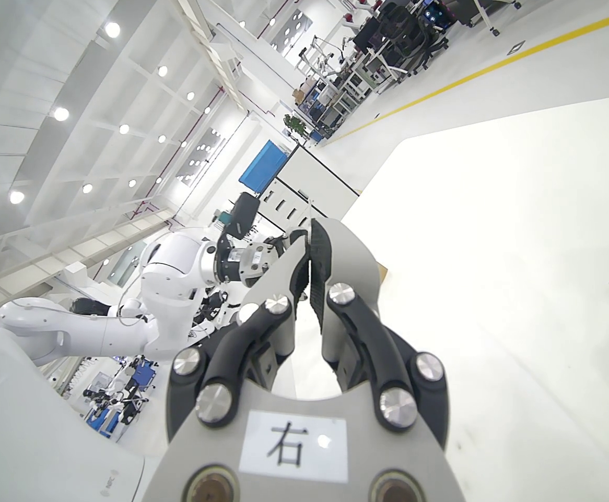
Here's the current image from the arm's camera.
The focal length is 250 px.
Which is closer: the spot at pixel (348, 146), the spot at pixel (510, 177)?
The spot at pixel (510, 177).

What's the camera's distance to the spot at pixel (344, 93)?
Approx. 5.13 m.

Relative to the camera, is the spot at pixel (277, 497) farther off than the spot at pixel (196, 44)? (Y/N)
N.

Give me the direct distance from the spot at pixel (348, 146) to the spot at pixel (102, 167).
Approx. 4.55 m.

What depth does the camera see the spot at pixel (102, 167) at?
Approx. 4.20 m.

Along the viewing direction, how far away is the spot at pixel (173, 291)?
Approx. 0.42 m.

